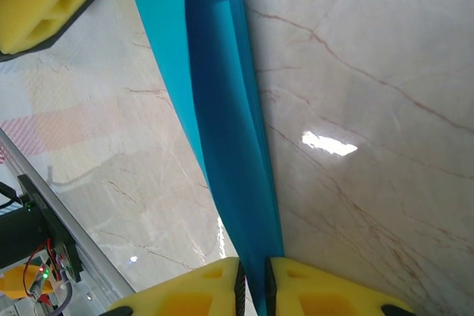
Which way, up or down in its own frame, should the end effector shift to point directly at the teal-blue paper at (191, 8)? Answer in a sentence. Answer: In the gripper frame, the vertical direction toward the teal-blue paper at (191, 8) is up.
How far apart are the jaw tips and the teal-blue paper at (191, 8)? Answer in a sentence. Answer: The Euclidean distance from the gripper fingertips to the teal-blue paper is 7.4 centimeters.
